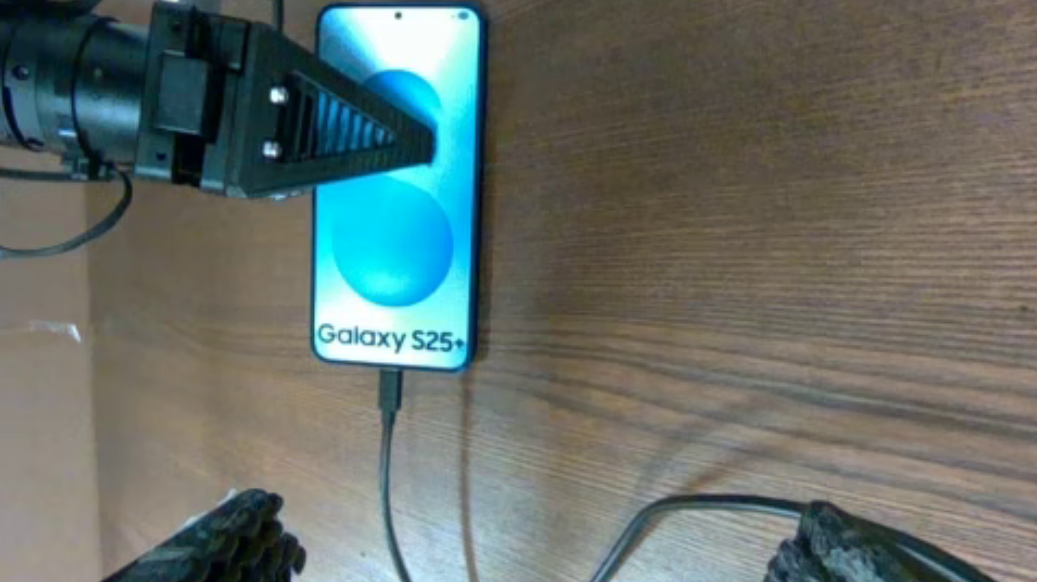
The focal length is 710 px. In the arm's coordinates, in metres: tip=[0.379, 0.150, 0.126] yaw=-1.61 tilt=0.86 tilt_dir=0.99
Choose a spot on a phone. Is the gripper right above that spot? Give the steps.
Phone: pixel (398, 224)
Where the gripper would land: (896, 394)
Offset right in the image ≈ -0.196 m
Offset up in the image ≈ 0.051 m
Image right, in the arm's axes = (cos(yaw), sin(yaw)) = (cos(-1.61), sin(-1.61)) = (-0.039, -0.999)
Image up, in the arm's axes = (-sin(yaw), cos(yaw)) = (0.999, -0.039)
Move = offset right × image right + offset up × image up = -0.196 × (-0.039, -0.999) + 0.051 × (0.999, -0.039) = (0.059, 0.194) m
Goal = tip + move = (0.379, 0.150) + (0.059, 0.194) = (0.438, 0.344) m
Length of the move = √(0.059² + 0.194²) = 0.203 m
Lined up (within 0.02 m)? 0.203 ≥ 0.02, so no
